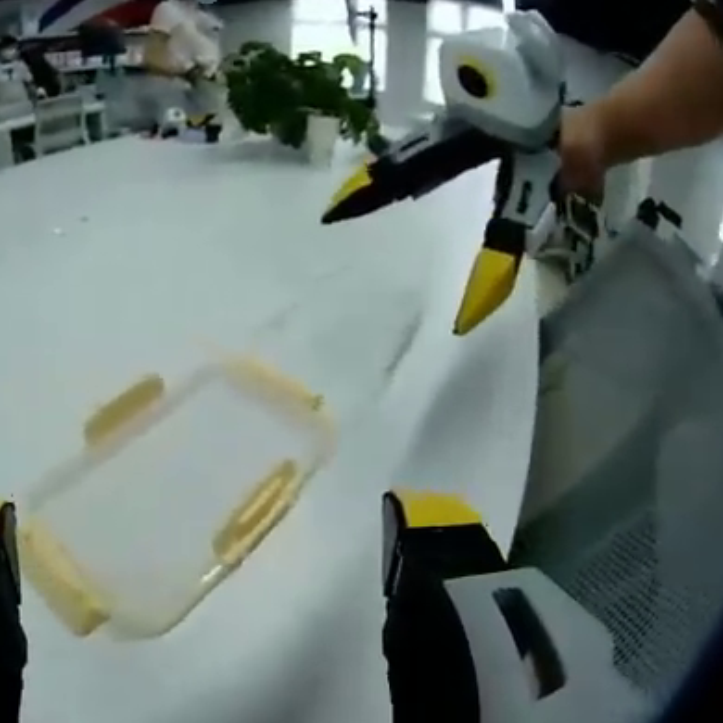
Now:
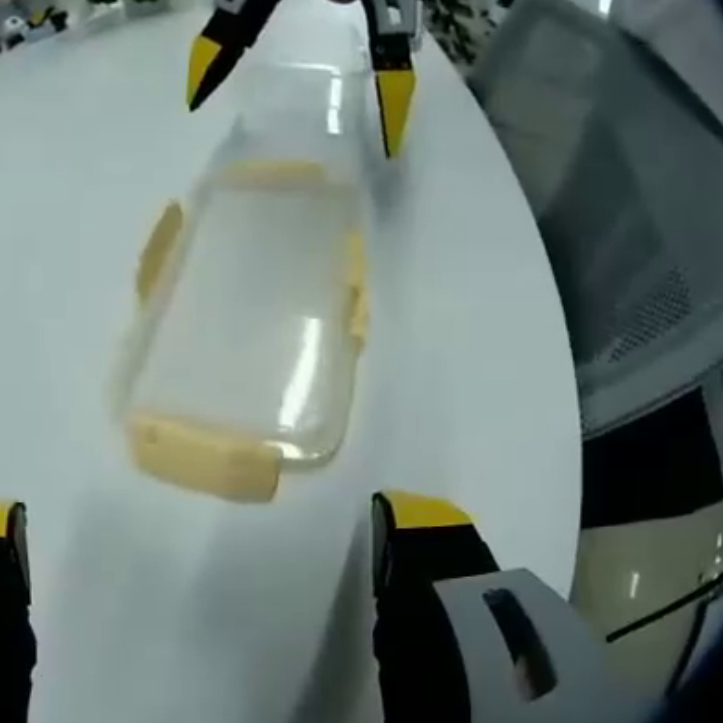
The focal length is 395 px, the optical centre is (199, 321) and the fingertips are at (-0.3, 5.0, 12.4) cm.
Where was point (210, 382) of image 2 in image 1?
[97, 531]
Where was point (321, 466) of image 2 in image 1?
[142, 637]
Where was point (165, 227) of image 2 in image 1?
[140, 392]
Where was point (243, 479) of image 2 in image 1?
[68, 608]
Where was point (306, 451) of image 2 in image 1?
[133, 621]
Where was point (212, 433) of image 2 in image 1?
[68, 565]
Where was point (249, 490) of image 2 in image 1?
[69, 619]
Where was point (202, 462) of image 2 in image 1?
[50, 579]
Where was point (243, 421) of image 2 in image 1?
[98, 573]
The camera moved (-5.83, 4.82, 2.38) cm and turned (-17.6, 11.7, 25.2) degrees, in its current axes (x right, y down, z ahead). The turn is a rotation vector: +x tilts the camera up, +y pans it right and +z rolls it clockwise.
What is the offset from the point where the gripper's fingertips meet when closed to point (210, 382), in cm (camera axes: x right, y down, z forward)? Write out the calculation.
In image 1: (97, 531)
Lens distortion: noticeable, but triangulation still works here
With the camera's turn undone = (97, 531) rotated by (17.6, -11.7, -25.2) degrees = (96, 440)
Parallax in x = 96 − 210 = -114 px
Pixels from centre = 96 − 199 = -103 px
Depth = (focal length × move right − pixels from centre × move ahead) ÷ parallax = (395 × (-5.83) − (-103) × 2.38) ÷ (-114) = (-2302.85 − (-245.14)) ÷ (-114) = -2057.71 ÷ (-114) = 18.1 cm
Right of the camera = (x − centre x) × depth ÷ focal length = (210 − 199) × 18.1 ÷ 395 = 0.5 cm
Down from the camera = (y − centre y) × depth ÷ focal length = (382 − 321) × 18.1 ÷ 395 = 2.8 cm
From the fingertips = (right, down, depth) − fingertips = (0.5, 2.8, 18.1) − (-0.3, 5.0, 12.4) = (0.8, -2.2, 5.7) cm
Between the fingers? no
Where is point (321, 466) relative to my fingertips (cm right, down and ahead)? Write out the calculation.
In image 1: (142, 637)
Lens distortion: noticeable, but triangulation still works here
With the camera's turn undone = (142, 637) rotated by (17.6, -11.7, -25.2) degrees = (173, 490)
Parallax in x = 173 − 321 = -148 px
Pixels from centre = 173 − 199 = -26 px
Depth = (focal length × move right − pixels from centre × move ahead) ÷ parallax = (395 × (-5.83) − (-26) × 2.38) ÷ (-148) = (-2302.85 − (-61.88)) ÷ (-148) = -2240.97 ÷ (-148) = 15.1 cm
Right of the camera ≈ 5.1 cm
Down from the camera ≈ 6.0 cm
From the fingertips = (right, down, depth) − fingertips = (5.1, 6.0, 15.1) − (-0.3, 5.0, 12.4) = (5.4, 1.0, 2.7) cm
Between the fingers? no
